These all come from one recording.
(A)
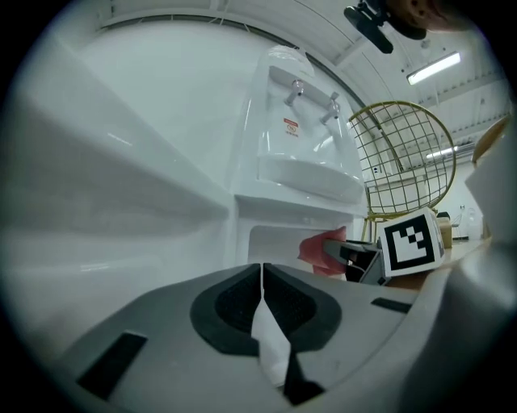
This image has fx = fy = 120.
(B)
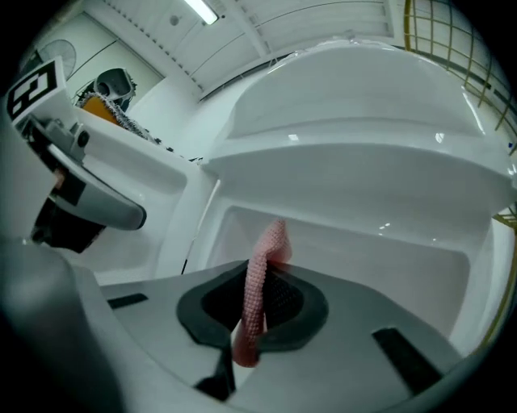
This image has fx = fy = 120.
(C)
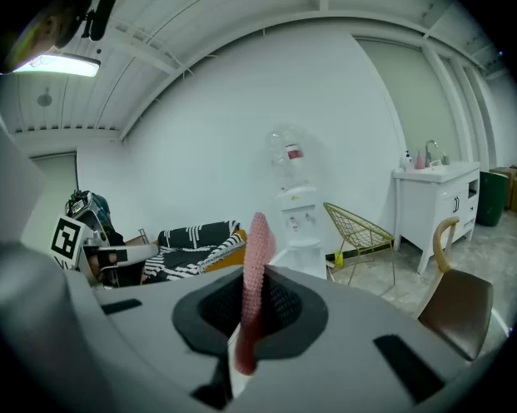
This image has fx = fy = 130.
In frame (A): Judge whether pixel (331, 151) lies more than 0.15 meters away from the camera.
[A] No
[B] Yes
B
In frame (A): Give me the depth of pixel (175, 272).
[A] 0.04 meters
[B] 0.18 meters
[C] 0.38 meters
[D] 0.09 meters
D
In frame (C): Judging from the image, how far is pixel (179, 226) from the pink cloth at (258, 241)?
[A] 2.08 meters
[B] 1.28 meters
A
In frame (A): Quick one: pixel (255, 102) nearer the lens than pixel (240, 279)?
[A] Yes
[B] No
B
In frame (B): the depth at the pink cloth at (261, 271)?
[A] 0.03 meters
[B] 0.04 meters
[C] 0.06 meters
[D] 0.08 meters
D
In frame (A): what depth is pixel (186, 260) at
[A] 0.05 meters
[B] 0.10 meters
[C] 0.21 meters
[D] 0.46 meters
B
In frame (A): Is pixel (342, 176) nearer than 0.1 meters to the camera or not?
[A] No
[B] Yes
A
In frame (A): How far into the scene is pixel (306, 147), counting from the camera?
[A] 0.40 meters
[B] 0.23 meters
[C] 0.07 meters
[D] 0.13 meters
B
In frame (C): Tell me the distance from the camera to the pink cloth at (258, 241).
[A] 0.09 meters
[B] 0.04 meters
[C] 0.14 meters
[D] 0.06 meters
A
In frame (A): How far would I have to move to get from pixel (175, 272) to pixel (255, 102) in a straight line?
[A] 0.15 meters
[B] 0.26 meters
B
